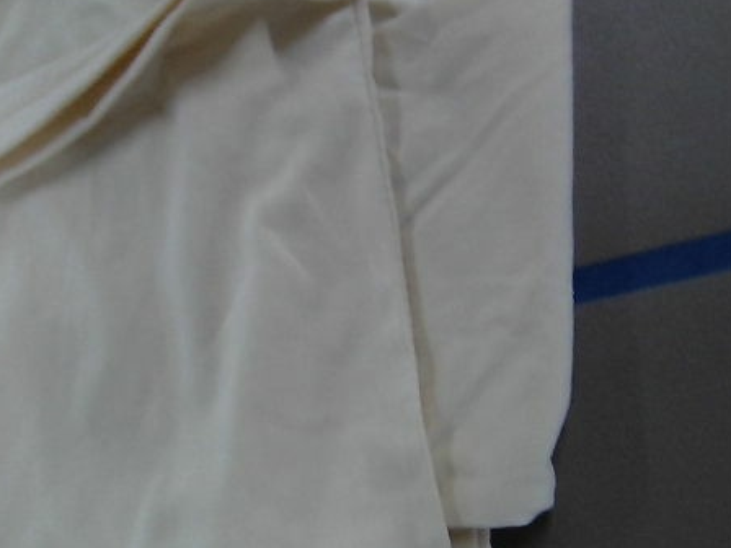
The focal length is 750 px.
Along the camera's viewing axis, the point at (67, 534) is 219 mm out.
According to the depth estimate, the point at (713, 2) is 210 mm from the camera.
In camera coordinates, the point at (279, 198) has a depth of 219 mm.
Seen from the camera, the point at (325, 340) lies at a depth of 217 mm.
